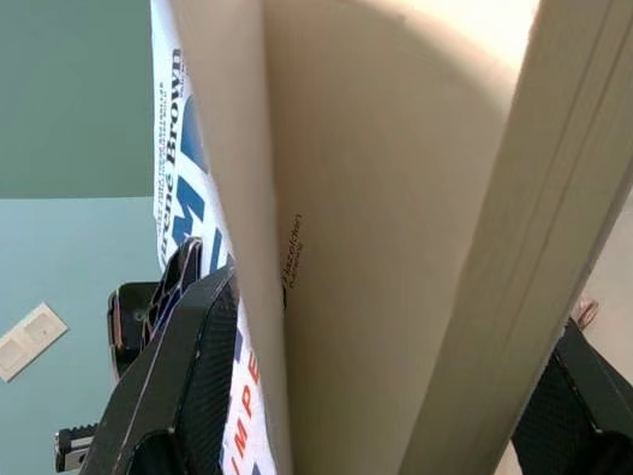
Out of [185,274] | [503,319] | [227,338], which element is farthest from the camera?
[185,274]

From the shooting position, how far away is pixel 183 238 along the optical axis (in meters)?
0.188

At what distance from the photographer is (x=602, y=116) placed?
5.5 centimetres

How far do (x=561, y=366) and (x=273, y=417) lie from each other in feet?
0.157

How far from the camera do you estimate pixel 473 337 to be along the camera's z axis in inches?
2.49

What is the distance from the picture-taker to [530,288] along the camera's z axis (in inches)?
2.45

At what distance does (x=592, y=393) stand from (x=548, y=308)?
0.79 inches

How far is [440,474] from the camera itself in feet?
0.243

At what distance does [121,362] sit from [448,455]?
0.711 feet

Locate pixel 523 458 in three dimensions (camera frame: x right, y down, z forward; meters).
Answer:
(0.036, 0.038, 0.086)

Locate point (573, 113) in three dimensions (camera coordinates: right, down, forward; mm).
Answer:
(29, -14, 54)

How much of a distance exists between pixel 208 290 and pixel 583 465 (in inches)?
2.61

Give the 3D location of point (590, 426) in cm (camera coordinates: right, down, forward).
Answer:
(3.9, 2.7, 7.0)

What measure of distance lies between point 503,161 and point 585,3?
0.059 ft

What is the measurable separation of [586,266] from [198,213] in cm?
13.1

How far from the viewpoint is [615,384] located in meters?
0.075

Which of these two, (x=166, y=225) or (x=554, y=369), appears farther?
(x=166, y=225)

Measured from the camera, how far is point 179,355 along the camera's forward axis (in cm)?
7.7

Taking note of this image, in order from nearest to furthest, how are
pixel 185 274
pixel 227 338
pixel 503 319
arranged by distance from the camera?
pixel 503 319
pixel 227 338
pixel 185 274

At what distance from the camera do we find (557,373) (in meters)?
0.077

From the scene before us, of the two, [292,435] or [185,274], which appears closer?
[292,435]

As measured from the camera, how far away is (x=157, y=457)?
0.224ft
